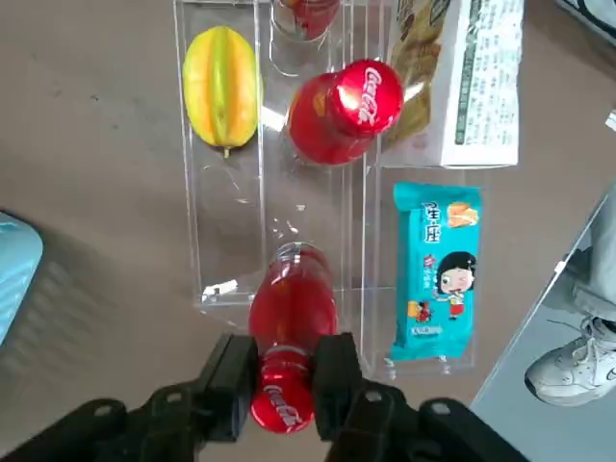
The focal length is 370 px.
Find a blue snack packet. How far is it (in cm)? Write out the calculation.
Position in the image: (439, 217)
Opposite edges: (435, 356), (438, 186)
Apparent size = √((438 - 435)² + (356 - 186)²) = 170 px
True size ≈ 11.6 cm
Distance = focal length × true size / apparent size = 370 × 11.6 / 170 = 25.2 cm
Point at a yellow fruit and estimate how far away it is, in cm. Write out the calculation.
Position in the image: (218, 72)
Opposite edges: (221, 26), (221, 146)
Apparent size = 146 - 26 = 120 px
True size ≈ 10.3 cm
Distance = focal length × true size / apparent size = 370 × 10.3 / 120 = 31.8 cm
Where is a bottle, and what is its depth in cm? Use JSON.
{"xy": [341, 110], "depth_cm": 14.1}
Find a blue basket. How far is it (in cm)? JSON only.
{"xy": [20, 241], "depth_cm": 34.3}
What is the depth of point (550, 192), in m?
0.440
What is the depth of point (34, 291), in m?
0.390
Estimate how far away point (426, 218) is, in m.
0.229
